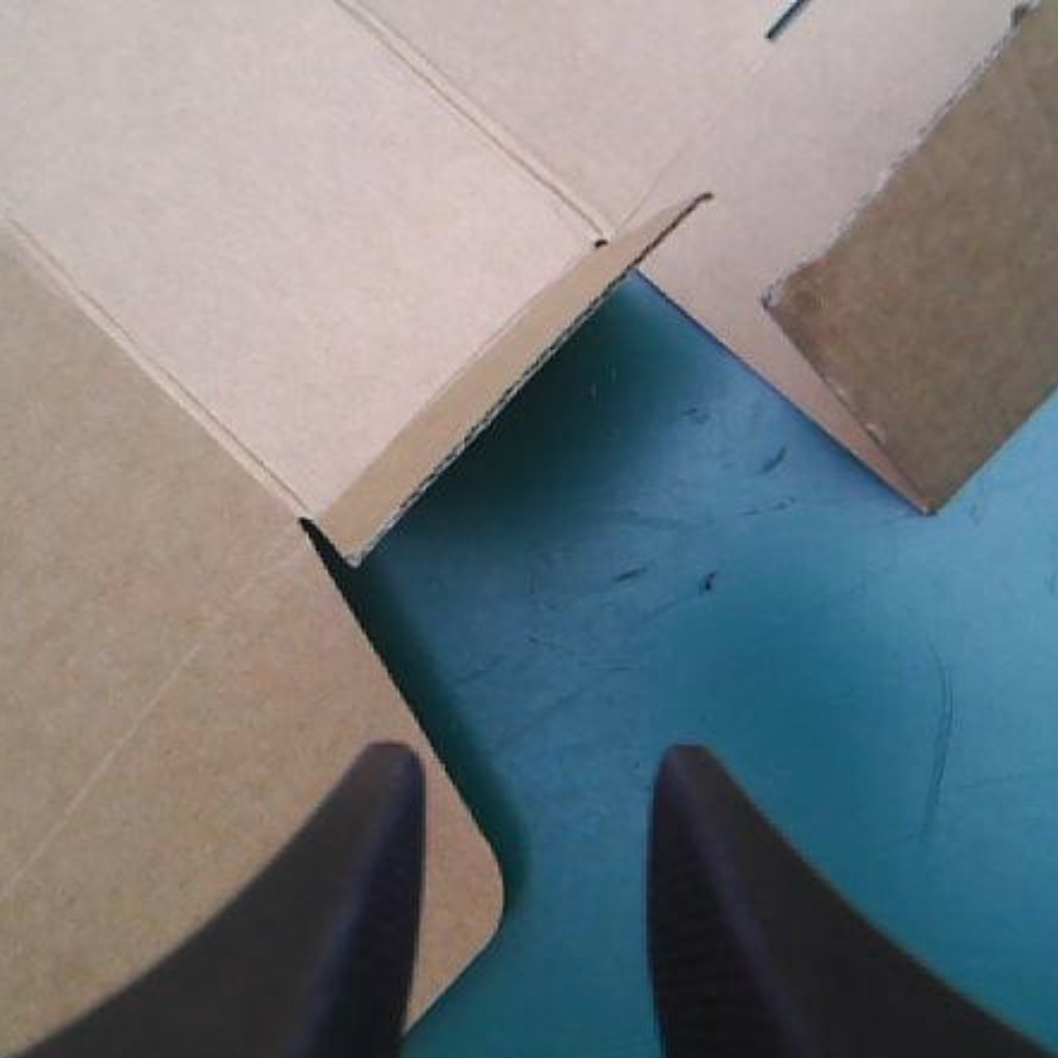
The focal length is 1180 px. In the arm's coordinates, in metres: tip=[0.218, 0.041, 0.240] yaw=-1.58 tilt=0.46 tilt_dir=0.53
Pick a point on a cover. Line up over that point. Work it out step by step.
Cover: at (1004, 276)
Spot straight below the gripper: (694, 678)
Gap right in the picture ≈ 0.060 m
Gap up in the picture ≈ 0.083 m
Picture right, in the arm's axes = (cos(yaw), sin(yaw)) = (cos(-1.58), sin(-1.58)) = (-0.009, -1.000)
Picture up, in the arm's axes = (-sin(yaw), cos(yaw)) = (1.000, -0.009)
Move = gap right × picture right + gap up × picture up = 0.060 × (-0.009, -1.000) + 0.083 × (1.000, -0.009) = (0.082, -0.061) m
Goal = tip + move = (0.218, 0.041) + (0.082, -0.061) = (0.300, -0.020) m
Length of the move = √(0.082² + (-0.061)²) = 0.102 m
Lined up before the move (within 0.02 m)? 0.102 ≥ 0.02, so no
